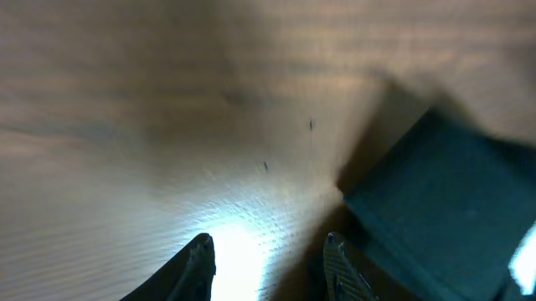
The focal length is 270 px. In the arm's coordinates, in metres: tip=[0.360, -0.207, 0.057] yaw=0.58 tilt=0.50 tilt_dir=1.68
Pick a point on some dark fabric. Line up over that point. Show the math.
Dark fabric: pixel (441, 203)
Spot straight below the gripper: (242, 207)
Gap right in the image: about 0.116 m
Gap up in the image: about 0.002 m
Image right, in the arm's axes = (cos(yaw), sin(yaw)) = (cos(0.58), sin(0.58)) = (0.836, 0.548)
Image up, in the arm's axes = (-sin(yaw), cos(yaw)) = (-0.548, 0.836)
Move = gap right * image right + gap up * image up = 0.116 * (0.836, 0.548) + 0.002 * (-0.548, 0.836) = (0.096, 0.065) m
Target = tip + move = (0.360, -0.207) + (0.096, 0.065) = (0.456, -0.142) m
Distance to move = sqrt(0.096^2 + 0.065^2) = 0.116 m
Lined up to begin with (within 0.02 m)? 0.116 >= 0.02, so no
